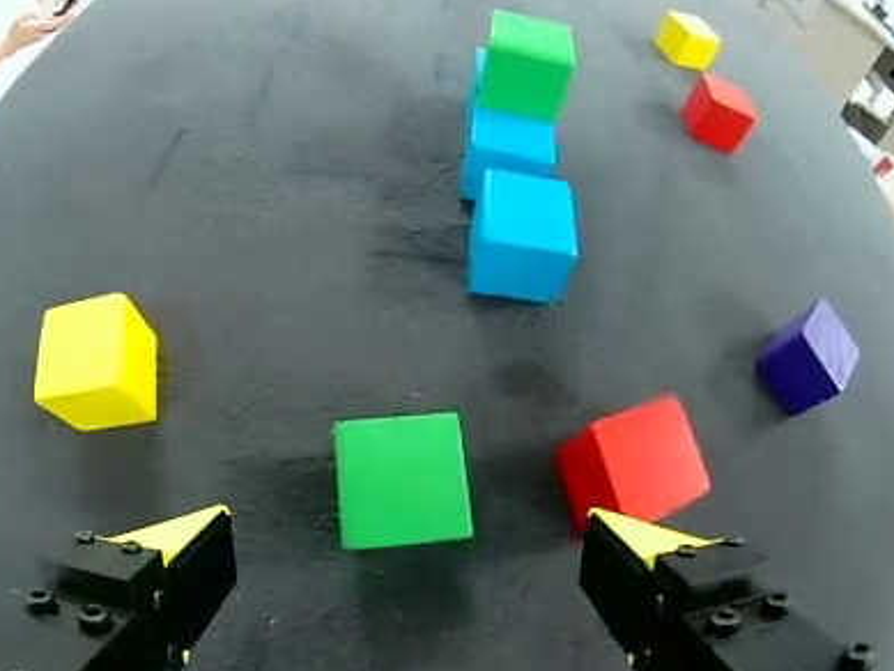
With only the camera's flash as light, would the green cube seen at (401, 465) receive more flash light than the yellow cube seen at (688, 40)?

yes

If the items were listed from top to bottom as they appear in the image, would the red cube seen at (630, 465) come before the yellow cube seen at (688, 40)?

no

Would the green cube seen at (401, 465) need a longer hook than the yellow cube seen at (688, 40) to pull it in to the camera?

no

A person stands across from the camera looking straight at it. To that person, is the blue cube seen at (525, 226) on the left or right side of the yellow cube seen at (688, 40)?

right

If you removed whichever of the blue cube seen at (525, 226) or the yellow cube seen at (688, 40) is further right in the image, which would remain?

the blue cube

